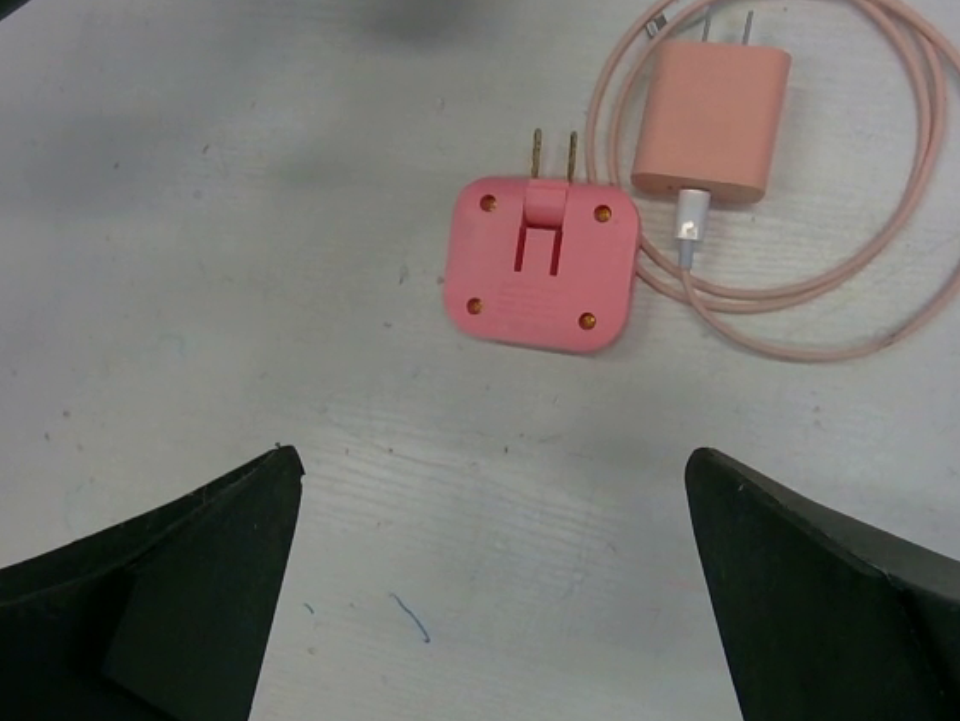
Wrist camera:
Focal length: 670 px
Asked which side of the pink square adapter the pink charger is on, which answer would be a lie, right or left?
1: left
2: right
1
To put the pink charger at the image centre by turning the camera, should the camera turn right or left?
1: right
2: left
1
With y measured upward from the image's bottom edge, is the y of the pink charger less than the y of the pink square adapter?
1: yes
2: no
2
